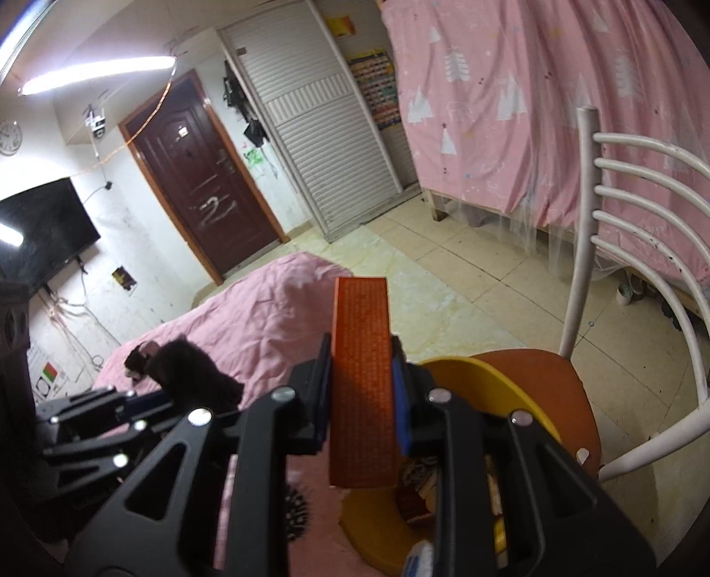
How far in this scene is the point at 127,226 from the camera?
1.720 metres

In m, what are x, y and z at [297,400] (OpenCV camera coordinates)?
(-0.019, 0.037, 0.077)

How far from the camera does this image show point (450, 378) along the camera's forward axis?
0.296 metres

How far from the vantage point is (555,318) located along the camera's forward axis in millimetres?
882

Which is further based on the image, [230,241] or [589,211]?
[230,241]

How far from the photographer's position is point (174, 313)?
6.454 ft

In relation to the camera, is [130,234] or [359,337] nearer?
[359,337]

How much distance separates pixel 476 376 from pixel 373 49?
2.407 m

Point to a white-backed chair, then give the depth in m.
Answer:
(583,229), 0.280 m

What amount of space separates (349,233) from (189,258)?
5.402ft

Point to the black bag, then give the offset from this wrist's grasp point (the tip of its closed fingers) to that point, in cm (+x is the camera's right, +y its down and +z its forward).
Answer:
(191, 369), offset (-8.7, 0.9, -1.4)

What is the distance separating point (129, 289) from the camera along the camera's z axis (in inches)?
57.63

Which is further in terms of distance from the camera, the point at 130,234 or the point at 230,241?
the point at 230,241

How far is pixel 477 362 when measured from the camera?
261mm

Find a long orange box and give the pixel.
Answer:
[362, 377]

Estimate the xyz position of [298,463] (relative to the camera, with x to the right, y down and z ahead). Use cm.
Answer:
(-4.4, 13.3, 16.2)

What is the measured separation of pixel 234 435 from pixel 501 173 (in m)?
1.303

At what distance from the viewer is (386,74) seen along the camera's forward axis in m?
1.776

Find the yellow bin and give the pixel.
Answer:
[502,386]

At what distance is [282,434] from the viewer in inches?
2.64

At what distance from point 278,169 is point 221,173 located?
1.849 feet

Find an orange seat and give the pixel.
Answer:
[555,386]
